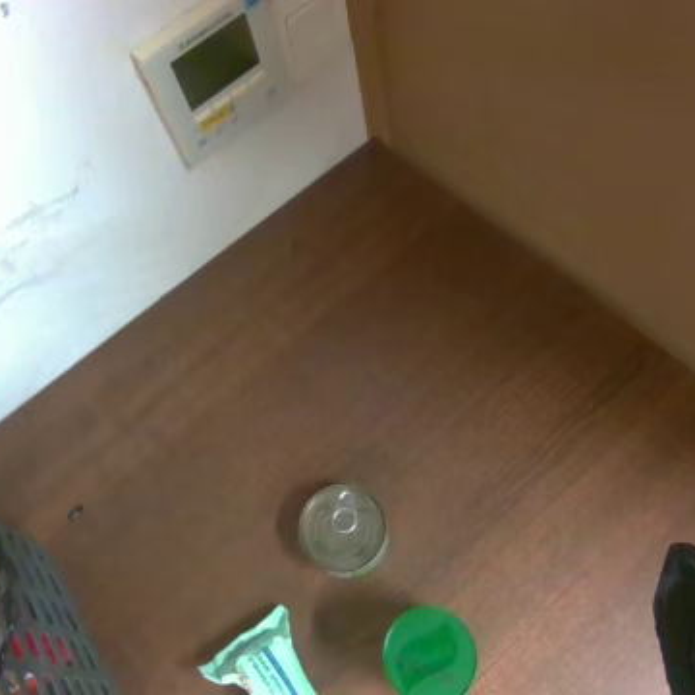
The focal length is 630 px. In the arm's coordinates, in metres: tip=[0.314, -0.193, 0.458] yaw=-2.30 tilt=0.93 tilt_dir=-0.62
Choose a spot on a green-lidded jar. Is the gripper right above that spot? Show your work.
Green-lidded jar: at (429, 643)
Going straight down, the gripper lands at: (418, 658)
Gap right in the image ~ 0.008 m
Gap up in the image ~ 0.009 m
Image right, in the arm's axes = (cos(yaw), sin(yaw)) = (cos(-2.30), sin(-2.30)) = (-0.666, -0.746)
Image up, in the arm's axes = (-sin(yaw), cos(yaw)) = (0.746, -0.666)
Move = gap right * image right + gap up * image up = 0.008 * (-0.666, -0.746) + 0.009 * (0.746, -0.666) = (0.001, -0.012) m
Target = tip + move = (0.314, -0.193) + (0.001, -0.012) = (0.315, -0.205) m
Distance to move = sqrt(0.001**2 + (-0.012)**2) = 0.012 m
Lined up (within 0.02 m)? 0.012 < 0.02, so yes
